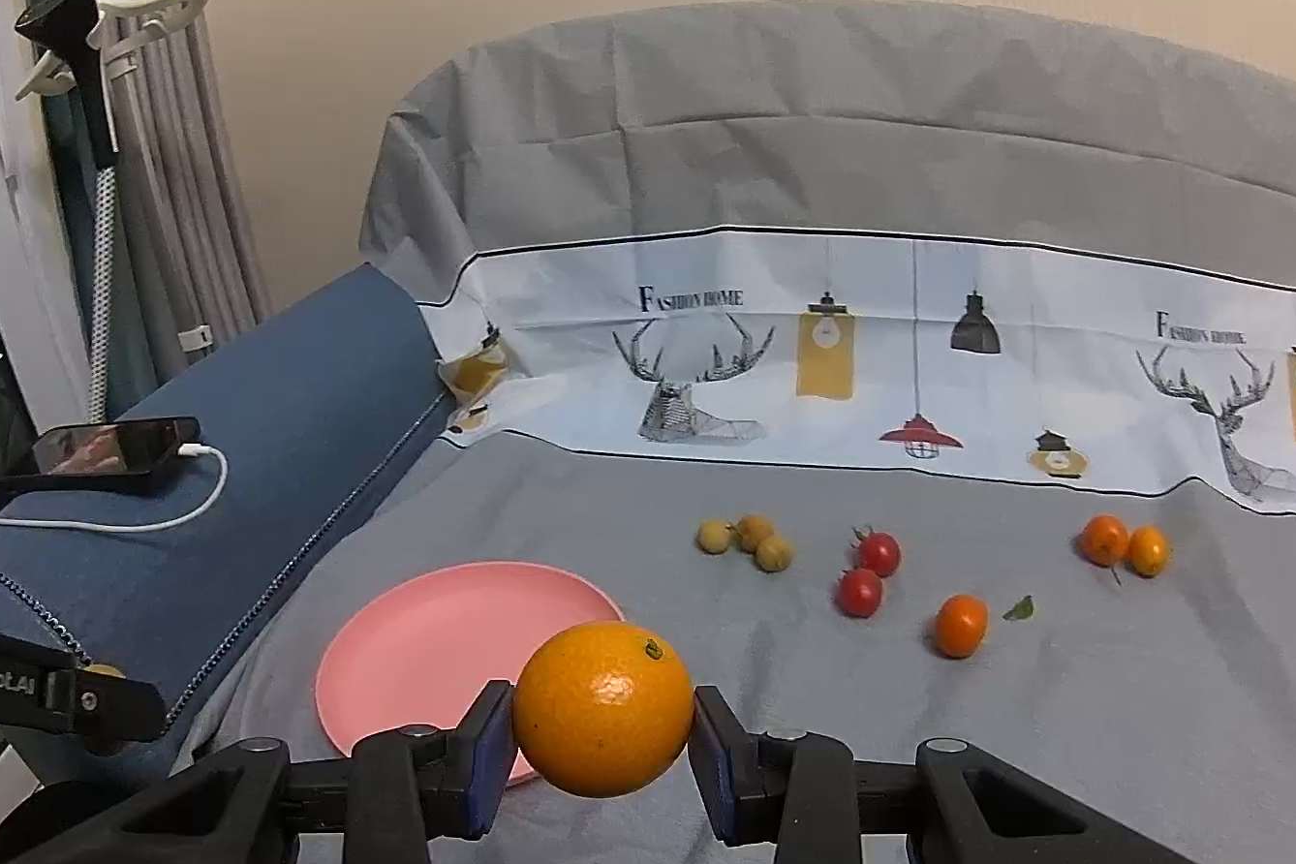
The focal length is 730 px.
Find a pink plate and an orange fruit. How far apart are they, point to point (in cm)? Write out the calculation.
Pink plate: pixel (415, 653), depth ≈ 47.3 cm
Orange fruit: pixel (602, 696), depth ≈ 12.4 cm
Difference across the image ≈ 13.8 cm
Depth difference = 47.3 − 12.4 = 34.9 cm
Straight-line distance = √(difference across the image² + depth difference²) = √(13.8² + 34.9²) = 37.5 cm
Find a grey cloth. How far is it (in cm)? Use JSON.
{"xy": [1205, 705], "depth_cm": 34.1}
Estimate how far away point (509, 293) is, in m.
0.789
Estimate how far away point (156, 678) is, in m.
0.381
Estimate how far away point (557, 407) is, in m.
0.769
